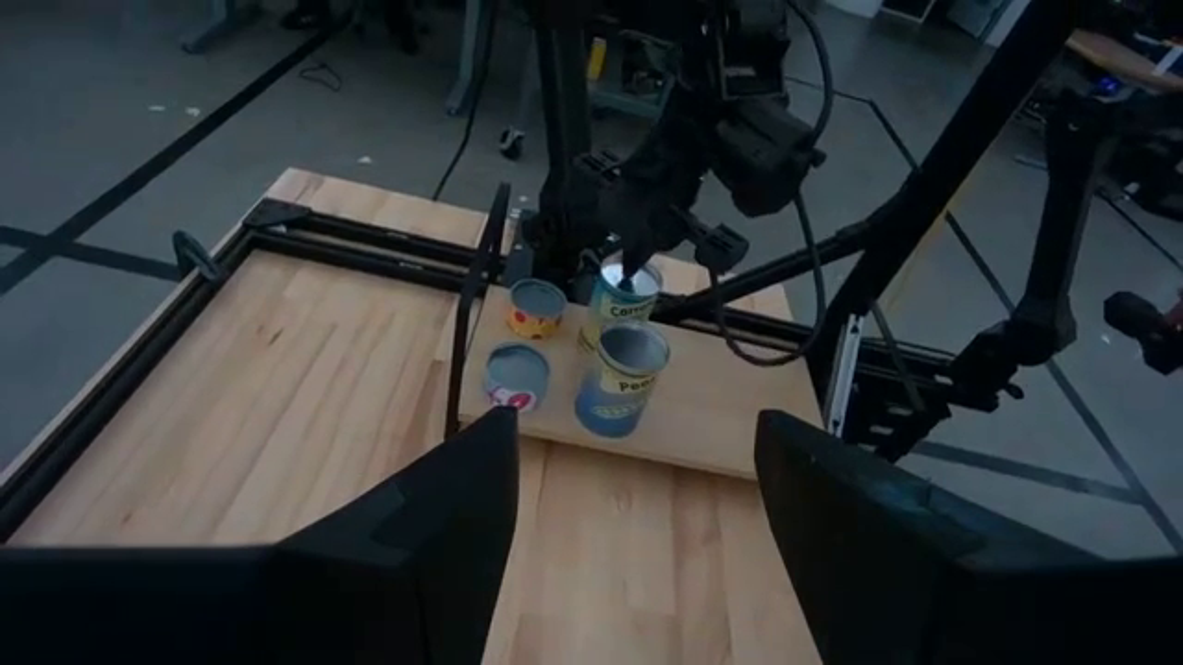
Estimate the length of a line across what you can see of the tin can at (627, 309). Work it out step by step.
Actual span ≈ 6.1 cm
Edge pixels: (592, 297), (648, 317)
Span in pixels = √((648 − 592)² + (317 − 297)²) = 59 px
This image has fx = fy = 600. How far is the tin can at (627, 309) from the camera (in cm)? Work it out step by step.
Distance from the camera = focal length × actual span ÷ span in pixels = 600 × 6.1 ÷ 59 = 62.0 cm
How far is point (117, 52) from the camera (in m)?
2.597
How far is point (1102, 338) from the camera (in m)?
2.936
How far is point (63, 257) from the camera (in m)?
1.725
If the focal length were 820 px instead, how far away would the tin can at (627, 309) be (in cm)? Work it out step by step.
Distance from the camera = focal length × actual span ÷ span in pixels = 820 × 6.1 ÷ 59 = 84.8 cm
